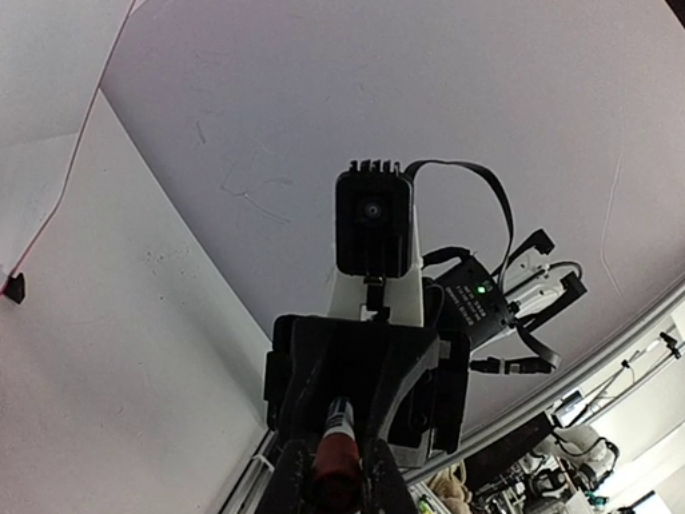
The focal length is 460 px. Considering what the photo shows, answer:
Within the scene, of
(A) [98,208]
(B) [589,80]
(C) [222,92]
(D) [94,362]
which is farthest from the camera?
(C) [222,92]

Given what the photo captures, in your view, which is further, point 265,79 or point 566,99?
point 265,79

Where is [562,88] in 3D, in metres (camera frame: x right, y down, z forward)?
(0.365, -0.272, 0.654)

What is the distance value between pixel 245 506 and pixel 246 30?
2.416 feet

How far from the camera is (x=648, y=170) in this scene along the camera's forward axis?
25.52 inches

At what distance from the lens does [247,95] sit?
2.440 ft

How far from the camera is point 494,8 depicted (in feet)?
2.136

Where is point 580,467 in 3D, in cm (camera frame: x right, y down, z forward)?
(104.4, 95.0, 168.6)

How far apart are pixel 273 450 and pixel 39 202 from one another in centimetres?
40.3

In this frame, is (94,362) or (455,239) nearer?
(94,362)

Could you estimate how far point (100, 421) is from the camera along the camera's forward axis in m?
0.369

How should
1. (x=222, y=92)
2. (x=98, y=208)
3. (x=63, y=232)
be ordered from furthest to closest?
(x=222, y=92), (x=98, y=208), (x=63, y=232)

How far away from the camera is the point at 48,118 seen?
11.30 inches

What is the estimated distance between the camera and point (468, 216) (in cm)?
71.7

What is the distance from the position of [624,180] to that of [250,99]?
2.164 feet

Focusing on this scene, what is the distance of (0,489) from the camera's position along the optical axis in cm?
23.9

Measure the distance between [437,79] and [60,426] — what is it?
694mm

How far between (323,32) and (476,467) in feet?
5.505

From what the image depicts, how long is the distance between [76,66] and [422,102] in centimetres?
53.9

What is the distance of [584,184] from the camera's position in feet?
2.209

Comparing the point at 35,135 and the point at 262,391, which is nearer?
the point at 35,135

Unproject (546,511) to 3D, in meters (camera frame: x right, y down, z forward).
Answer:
(0.995, 1.269, 1.852)

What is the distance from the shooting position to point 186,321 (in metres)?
0.594
